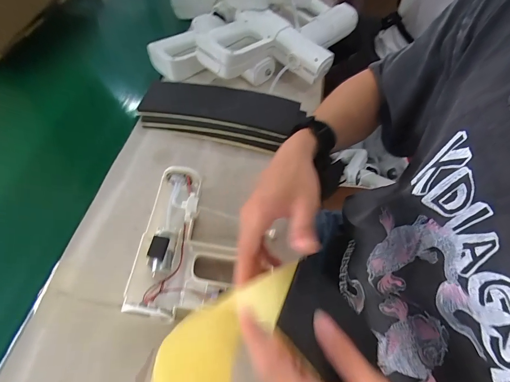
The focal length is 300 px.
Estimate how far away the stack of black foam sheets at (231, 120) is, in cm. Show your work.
Opposite edges: (143, 98), (293, 126)
Physical span ~ 28.8 cm
Span in pixels = sqrt((293 - 143)**2 + (126 - 98)**2) = 153 px
Depth = focal length * physical span / span in pixels = 300 * 28.8 / 153 = 56.5 cm
